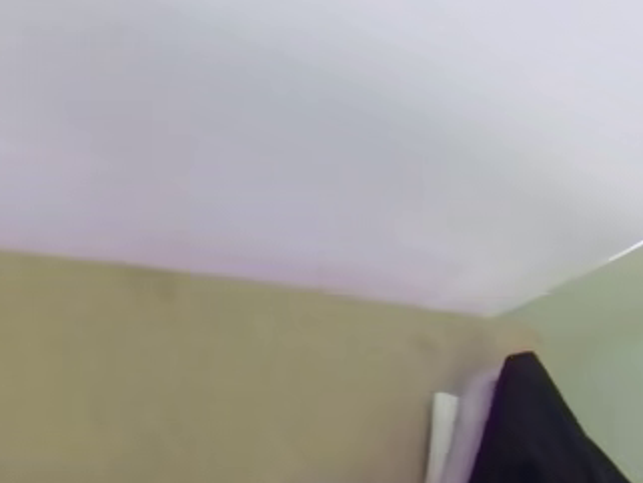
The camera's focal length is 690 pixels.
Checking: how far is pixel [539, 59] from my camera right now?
Looks like 23.1 inches.
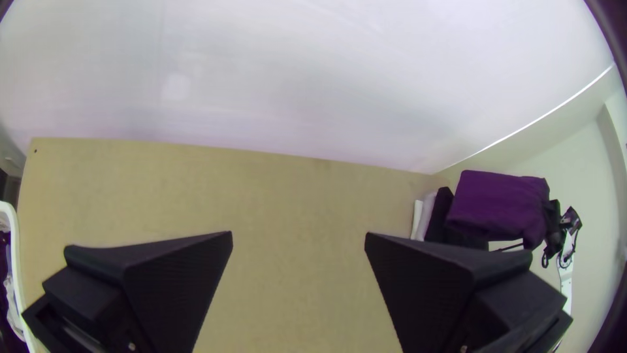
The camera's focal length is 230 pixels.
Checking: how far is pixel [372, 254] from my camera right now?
Looks like 4.0 inches.
